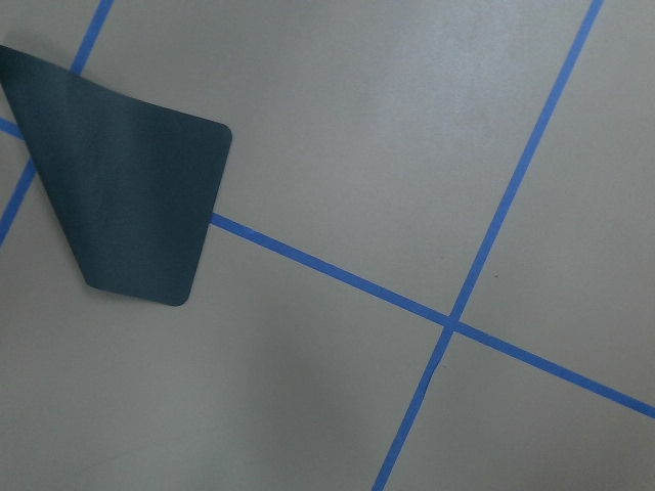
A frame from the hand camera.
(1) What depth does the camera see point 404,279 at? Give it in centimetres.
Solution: 43.1
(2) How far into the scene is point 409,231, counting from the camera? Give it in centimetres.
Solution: 43.1
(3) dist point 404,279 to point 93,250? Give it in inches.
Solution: 10.6
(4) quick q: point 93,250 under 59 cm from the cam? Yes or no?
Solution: yes
